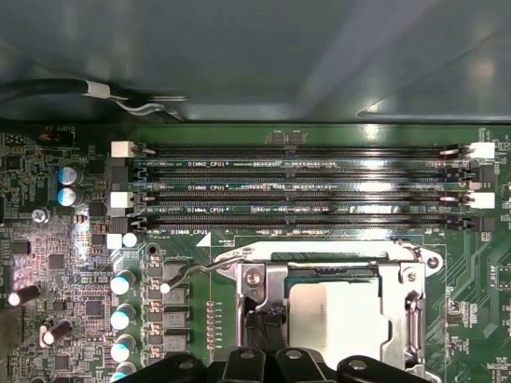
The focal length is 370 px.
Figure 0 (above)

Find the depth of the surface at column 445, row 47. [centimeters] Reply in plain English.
9 centimeters.
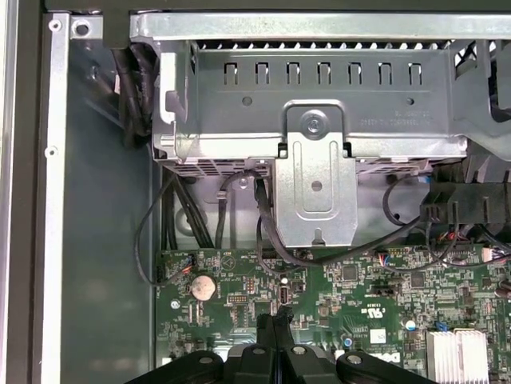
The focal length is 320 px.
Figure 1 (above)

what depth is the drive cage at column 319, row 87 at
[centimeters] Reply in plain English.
That's 19 centimeters.
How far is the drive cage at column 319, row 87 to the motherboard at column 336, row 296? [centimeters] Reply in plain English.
Roughly 17 centimeters.
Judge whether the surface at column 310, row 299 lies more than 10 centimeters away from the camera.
yes
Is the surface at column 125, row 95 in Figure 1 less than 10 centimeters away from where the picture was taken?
no
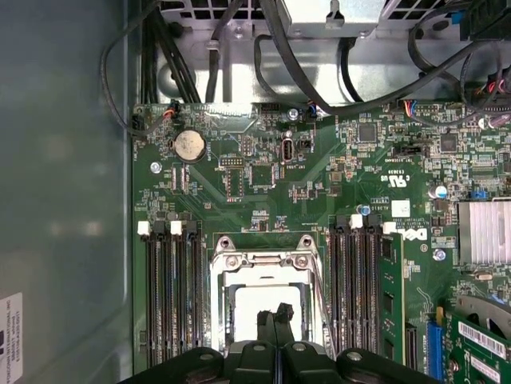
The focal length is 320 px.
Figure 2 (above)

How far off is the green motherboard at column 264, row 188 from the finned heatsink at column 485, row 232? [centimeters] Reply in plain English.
15 centimeters or so.
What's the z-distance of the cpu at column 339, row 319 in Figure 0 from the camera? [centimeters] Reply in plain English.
Estimated at 16 centimeters.
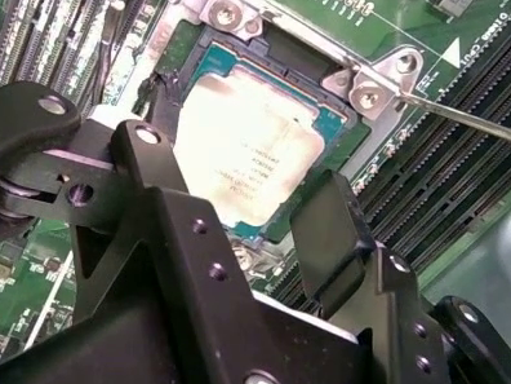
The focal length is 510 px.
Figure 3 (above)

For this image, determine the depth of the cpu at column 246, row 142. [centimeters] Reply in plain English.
The cpu at column 246, row 142 sits about 15 centimeters away.
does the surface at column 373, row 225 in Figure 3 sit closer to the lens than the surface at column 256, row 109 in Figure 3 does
no
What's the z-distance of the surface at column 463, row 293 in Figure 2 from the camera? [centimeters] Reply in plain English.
About 22 centimeters from the camera.
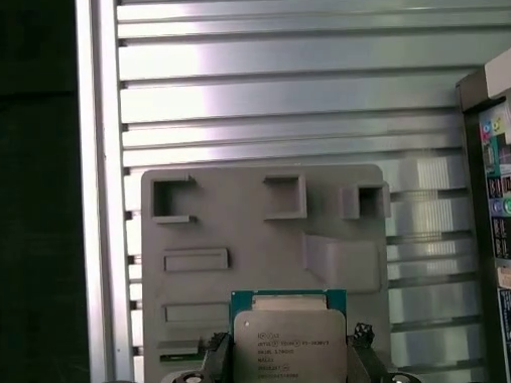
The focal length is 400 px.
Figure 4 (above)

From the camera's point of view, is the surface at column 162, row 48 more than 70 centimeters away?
no
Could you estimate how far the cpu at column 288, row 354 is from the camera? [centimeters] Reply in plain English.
Roughly 15 centimeters from the viewpoint.
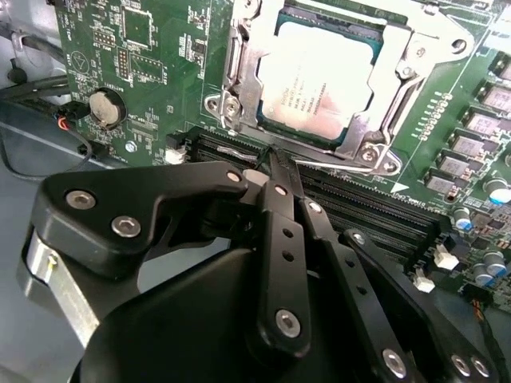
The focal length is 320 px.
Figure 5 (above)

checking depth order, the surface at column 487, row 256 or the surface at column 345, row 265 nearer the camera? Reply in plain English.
I'd say the surface at column 345, row 265.
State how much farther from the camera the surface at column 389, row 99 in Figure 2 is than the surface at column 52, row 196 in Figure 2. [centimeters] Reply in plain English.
Something like 8 centimeters.
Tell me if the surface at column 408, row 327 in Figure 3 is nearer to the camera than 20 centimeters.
yes
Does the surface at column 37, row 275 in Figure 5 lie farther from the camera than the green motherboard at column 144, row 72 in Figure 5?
no
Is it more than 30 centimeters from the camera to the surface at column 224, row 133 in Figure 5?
no
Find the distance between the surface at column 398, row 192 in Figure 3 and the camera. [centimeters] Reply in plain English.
Looks like 17 centimeters.
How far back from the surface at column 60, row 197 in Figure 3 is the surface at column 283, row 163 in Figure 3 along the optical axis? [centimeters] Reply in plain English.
Around 5 centimeters, I think.
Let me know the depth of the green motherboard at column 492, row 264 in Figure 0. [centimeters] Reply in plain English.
Depth: 17 centimeters.
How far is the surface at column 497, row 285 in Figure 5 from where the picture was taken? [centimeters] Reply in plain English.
About 17 centimeters.
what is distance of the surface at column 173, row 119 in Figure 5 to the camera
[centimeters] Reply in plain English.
Roughly 18 centimeters from the viewpoint.
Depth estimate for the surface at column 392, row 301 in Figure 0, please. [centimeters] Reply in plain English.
16 centimeters, roughly.
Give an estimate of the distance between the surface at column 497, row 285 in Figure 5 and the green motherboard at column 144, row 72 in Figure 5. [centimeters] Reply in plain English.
Around 22 centimeters, point to point.
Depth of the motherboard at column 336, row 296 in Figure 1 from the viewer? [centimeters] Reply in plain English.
The depth is 27 centimeters.
